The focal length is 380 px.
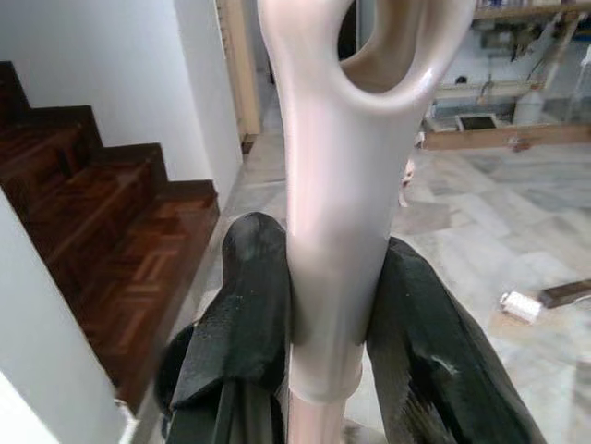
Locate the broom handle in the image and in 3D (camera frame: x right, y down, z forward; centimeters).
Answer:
(337,185), at (0.6, -0.6, 6.4)

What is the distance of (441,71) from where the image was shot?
0.067 m

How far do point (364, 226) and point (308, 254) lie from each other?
0.013m

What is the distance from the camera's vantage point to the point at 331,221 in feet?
0.221

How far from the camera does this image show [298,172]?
66 mm

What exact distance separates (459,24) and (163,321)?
0.998 meters

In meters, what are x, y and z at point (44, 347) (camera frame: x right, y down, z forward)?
(-0.402, 0.201, 0.592)

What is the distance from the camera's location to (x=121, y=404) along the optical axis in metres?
0.774

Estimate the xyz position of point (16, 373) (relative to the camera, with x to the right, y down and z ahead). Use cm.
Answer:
(-40.7, 22.0, 54.1)

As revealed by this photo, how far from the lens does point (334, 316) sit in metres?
0.081

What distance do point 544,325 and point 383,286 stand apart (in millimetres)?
1185

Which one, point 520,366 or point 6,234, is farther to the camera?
point 520,366

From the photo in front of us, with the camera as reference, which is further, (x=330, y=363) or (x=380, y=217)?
(x=330, y=363)

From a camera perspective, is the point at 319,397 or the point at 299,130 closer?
the point at 299,130

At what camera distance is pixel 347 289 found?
7.7cm

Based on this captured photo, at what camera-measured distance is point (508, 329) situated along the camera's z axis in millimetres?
1027

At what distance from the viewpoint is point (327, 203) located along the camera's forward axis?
0.066 meters

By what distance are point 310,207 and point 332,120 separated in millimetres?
16
